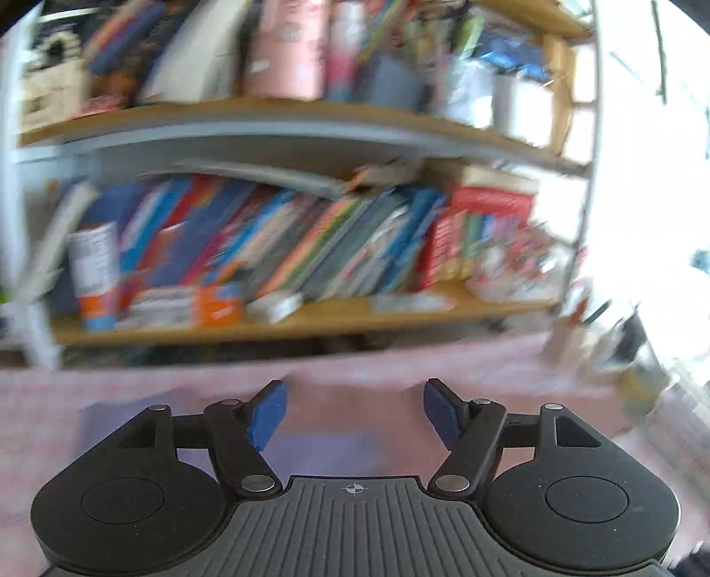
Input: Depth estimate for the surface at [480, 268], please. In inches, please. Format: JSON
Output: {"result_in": 21.5}
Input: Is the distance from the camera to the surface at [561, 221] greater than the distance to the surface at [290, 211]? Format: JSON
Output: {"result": true}
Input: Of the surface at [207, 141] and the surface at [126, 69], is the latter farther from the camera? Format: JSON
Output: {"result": false}
